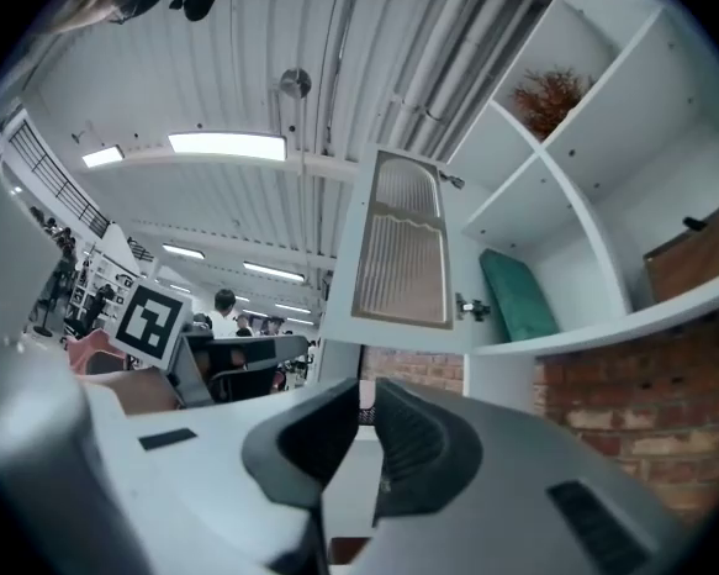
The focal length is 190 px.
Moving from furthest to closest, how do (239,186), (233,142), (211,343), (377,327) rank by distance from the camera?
1. (239,186)
2. (233,142)
3. (377,327)
4. (211,343)

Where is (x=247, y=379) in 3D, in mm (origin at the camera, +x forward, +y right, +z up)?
(165, -115, -94)

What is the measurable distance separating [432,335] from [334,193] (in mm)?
2085

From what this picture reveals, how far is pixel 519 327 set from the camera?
11.34 inches

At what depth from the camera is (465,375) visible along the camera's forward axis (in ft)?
1.093

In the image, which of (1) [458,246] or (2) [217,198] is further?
(2) [217,198]

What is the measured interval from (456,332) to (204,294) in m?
6.639

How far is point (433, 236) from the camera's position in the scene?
0.429m

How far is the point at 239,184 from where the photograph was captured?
1926 millimetres

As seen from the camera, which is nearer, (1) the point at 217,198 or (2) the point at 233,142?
(2) the point at 233,142

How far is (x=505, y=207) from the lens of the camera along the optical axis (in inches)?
13.46

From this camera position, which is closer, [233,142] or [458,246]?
[458,246]

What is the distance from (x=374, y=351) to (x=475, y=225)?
1849 mm

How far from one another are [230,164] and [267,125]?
2.570 ft

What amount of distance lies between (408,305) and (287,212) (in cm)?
252.7

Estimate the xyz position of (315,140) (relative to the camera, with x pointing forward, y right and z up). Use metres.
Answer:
(1.399, -0.412, 1.332)

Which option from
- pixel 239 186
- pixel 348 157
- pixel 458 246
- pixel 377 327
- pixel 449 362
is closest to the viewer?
pixel 377 327

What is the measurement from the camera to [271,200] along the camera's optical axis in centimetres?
217.1

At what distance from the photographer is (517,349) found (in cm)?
22.8

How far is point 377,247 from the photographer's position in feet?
1.278

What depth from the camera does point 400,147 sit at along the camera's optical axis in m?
1.067

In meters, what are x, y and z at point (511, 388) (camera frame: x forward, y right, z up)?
(0.329, 0.351, -0.237)

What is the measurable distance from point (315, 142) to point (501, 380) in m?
2.021
